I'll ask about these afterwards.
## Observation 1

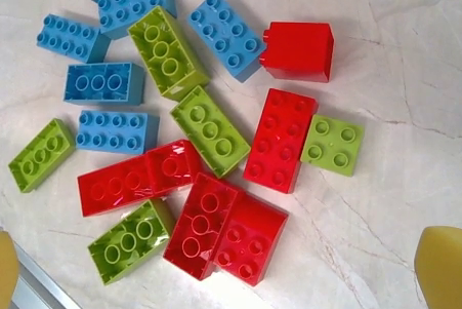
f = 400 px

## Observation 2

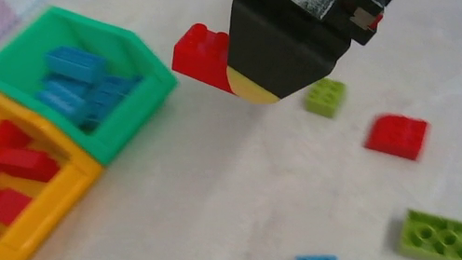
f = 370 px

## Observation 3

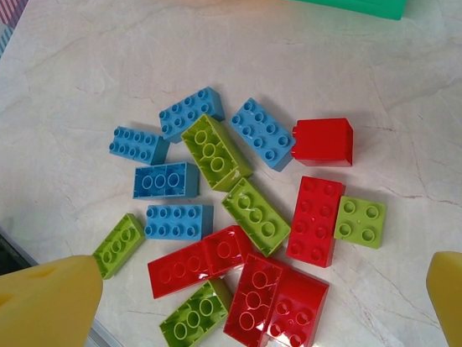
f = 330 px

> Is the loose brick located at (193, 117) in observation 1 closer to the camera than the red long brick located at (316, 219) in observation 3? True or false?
False
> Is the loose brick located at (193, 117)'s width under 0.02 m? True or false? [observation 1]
False
